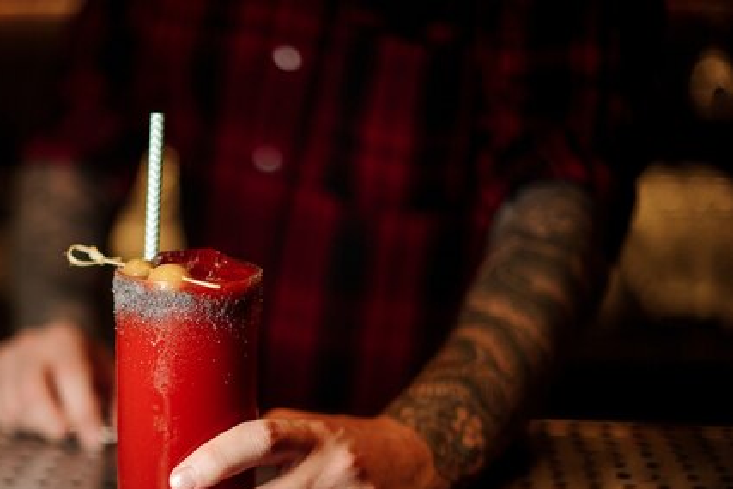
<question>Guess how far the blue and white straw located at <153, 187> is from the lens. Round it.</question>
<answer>84 cm.</answer>
